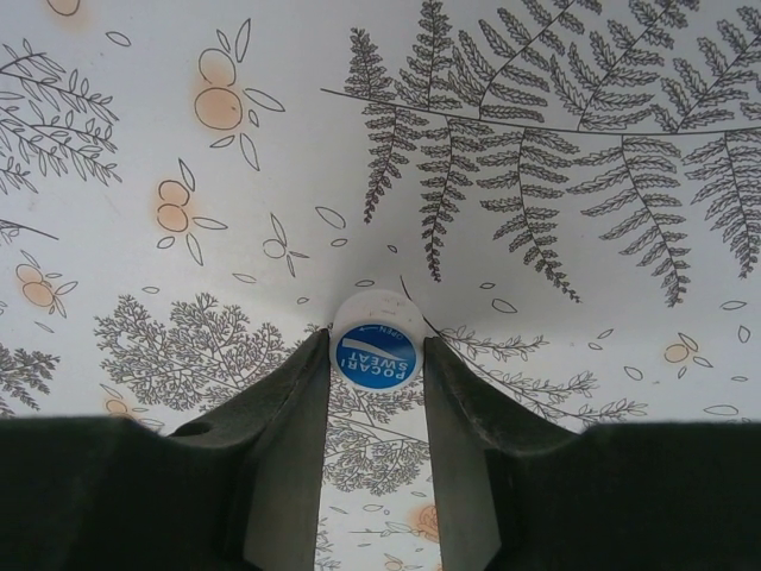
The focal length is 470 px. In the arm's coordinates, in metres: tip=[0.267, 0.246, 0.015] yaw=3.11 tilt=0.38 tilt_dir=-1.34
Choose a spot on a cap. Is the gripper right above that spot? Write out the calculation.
Cap: at (378, 339)
Where the gripper would land: (377, 343)
Offset right in the image: about 0.002 m
Offset up in the image: about 0.009 m
Image right, in the arm's axes = (cos(yaw), sin(yaw)) = (cos(3.11), sin(3.11)) = (-1.000, 0.032)
Image up, in the arm's axes = (-sin(yaw), cos(yaw)) = (-0.032, -1.000)
Move = offset right * image right + offset up * image up = 0.002 * (-1.000, 0.032) + 0.009 * (-0.032, -1.000) = (-0.002, -0.009) m
Goal = tip + move = (0.267, 0.246) + (-0.002, -0.009) = (0.265, 0.237) m
Length of the move = sqrt((-0.002)^2 + (-0.009)^2) = 0.009 m
Lined up (within 0.02 m)? 0.009 < 0.02, so yes
